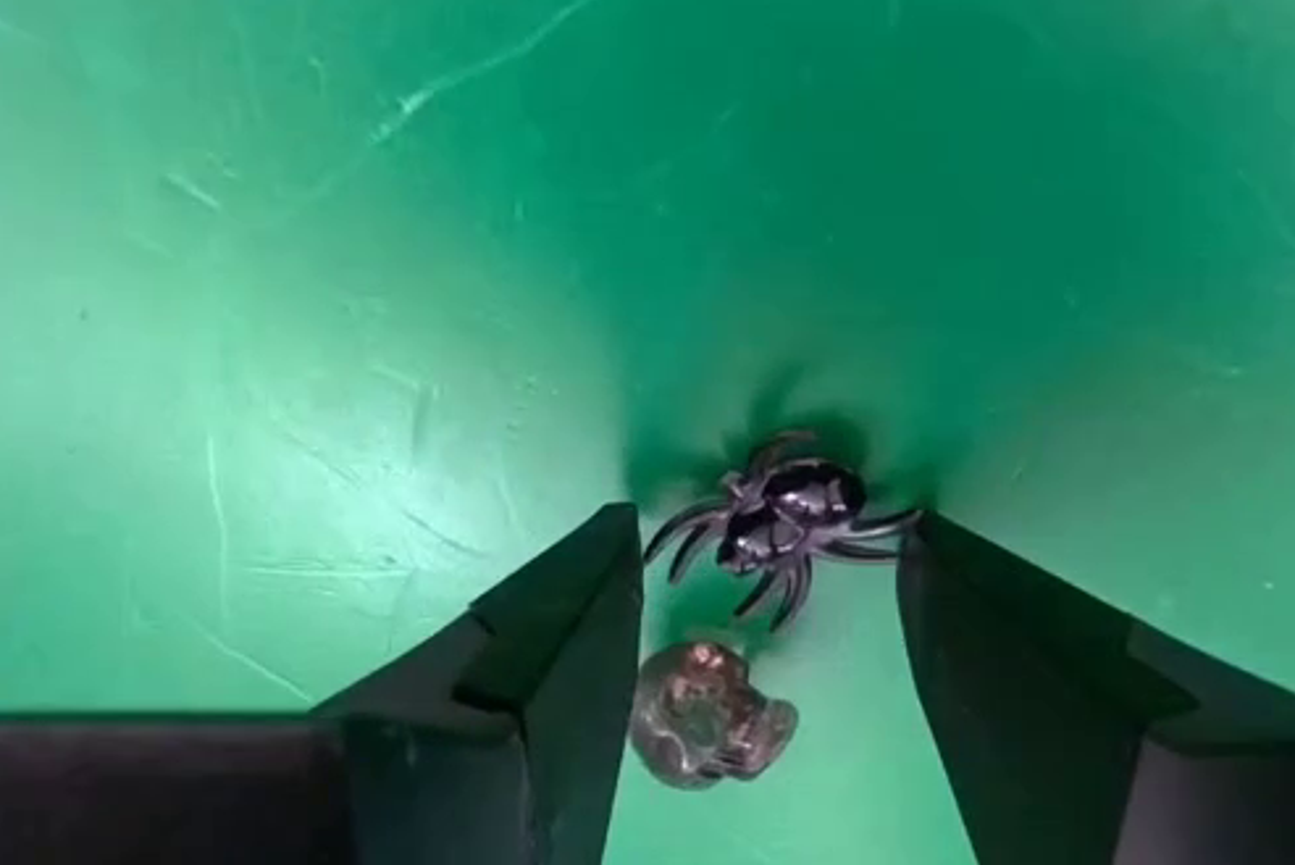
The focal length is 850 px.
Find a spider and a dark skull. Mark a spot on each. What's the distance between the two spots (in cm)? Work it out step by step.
Spider: at (781, 516), depth ≈ 10.0 cm
Dark skull: at (713, 732), depth ≈ 10.8 cm
Offset in the image plane ≈ 3.0 cm
Depth offset = 10.8 - 10.0 = 0.8 cm
Total distance = √(offset in the image plane² + depth offset²) = √(3.0² + 0.8²) = 3.1 cm
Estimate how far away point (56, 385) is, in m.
0.121
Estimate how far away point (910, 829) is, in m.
0.133
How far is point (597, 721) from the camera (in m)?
0.081
